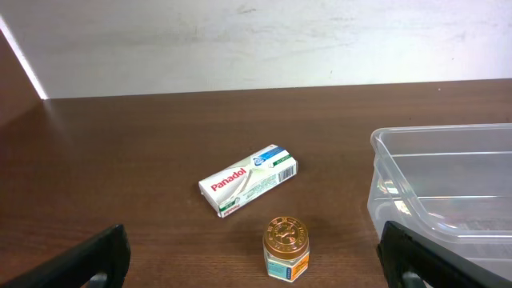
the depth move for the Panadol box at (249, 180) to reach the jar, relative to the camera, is closer
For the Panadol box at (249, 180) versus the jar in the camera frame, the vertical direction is up.
